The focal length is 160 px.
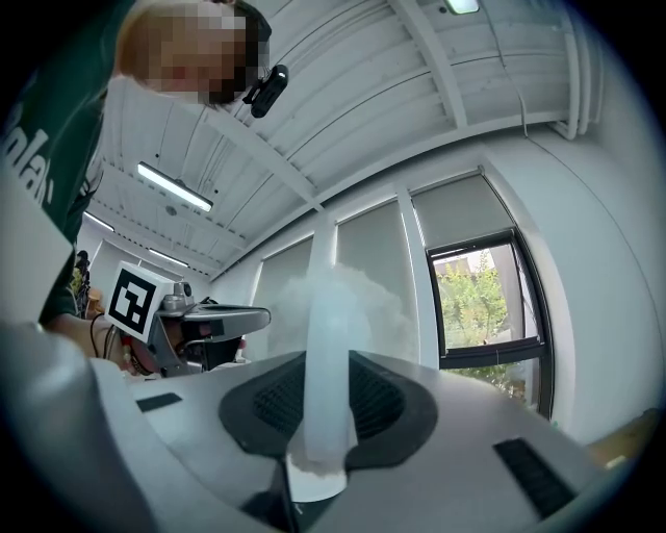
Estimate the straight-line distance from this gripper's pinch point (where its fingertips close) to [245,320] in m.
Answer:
0.120

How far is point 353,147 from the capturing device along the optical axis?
1.236 m

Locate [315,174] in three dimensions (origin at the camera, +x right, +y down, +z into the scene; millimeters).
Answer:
(-187, -1025, 1528)

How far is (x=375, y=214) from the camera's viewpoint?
1.467 metres

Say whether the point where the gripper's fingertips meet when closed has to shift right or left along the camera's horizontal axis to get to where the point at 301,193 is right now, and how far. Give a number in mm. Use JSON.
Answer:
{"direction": "left", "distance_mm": 331}

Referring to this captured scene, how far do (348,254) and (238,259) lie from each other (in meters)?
2.735

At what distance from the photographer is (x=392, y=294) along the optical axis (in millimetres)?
1090

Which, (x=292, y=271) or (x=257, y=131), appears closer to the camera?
(x=257, y=131)

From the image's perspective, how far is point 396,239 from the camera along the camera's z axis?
122.4 centimetres

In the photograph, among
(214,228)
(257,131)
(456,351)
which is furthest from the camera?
(214,228)

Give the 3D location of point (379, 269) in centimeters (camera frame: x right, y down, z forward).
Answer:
(37.2, -0.5, 123.6)

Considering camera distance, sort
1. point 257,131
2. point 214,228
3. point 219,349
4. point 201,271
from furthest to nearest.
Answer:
point 201,271, point 214,228, point 257,131, point 219,349

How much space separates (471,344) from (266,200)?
248.5 centimetres

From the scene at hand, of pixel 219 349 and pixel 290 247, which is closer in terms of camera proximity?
pixel 219 349

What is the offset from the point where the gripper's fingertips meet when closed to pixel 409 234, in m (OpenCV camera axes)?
(0.518, -0.288, 0.872)

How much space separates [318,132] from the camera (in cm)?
112.8

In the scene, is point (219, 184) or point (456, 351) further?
point (219, 184)

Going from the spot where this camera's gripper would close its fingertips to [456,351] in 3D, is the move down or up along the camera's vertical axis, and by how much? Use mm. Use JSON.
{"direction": "down", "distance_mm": 468}

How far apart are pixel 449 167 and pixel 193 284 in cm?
630.8

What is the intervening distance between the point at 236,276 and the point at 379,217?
3.050 meters

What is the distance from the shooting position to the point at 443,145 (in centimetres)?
101.1

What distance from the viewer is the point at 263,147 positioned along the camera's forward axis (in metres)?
1.176

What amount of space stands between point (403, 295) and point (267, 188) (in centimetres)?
185.1

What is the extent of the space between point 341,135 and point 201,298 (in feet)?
18.388

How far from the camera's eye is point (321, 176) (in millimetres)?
1547

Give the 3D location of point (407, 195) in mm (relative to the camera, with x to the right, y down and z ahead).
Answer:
(582, -586, 1098)

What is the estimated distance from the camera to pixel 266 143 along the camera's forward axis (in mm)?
1194
